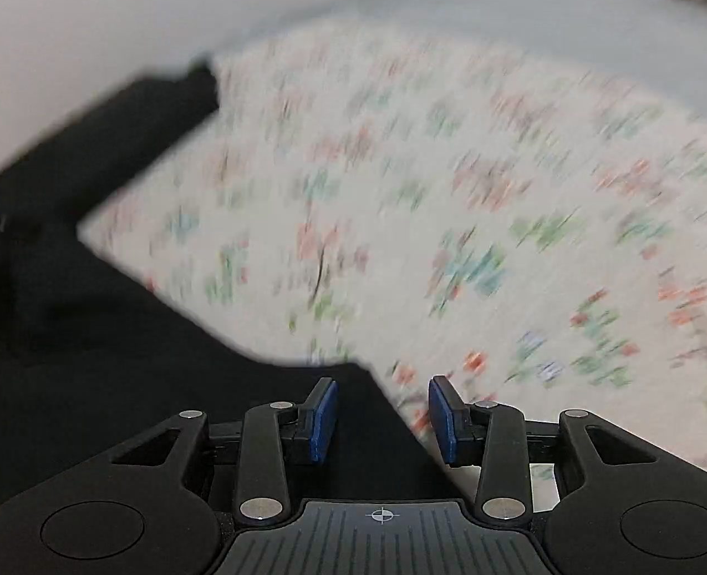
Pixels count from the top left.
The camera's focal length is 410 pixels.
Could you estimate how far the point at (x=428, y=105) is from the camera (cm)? Approximately 30.6 centimeters
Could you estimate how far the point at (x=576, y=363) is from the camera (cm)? Approximately 17.6 centimeters
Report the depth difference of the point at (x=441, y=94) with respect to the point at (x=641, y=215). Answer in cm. Approximately 10.4 centimeters
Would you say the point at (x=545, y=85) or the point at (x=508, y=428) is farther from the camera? The point at (x=545, y=85)
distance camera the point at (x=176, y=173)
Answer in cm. Approximately 34.1 centimeters
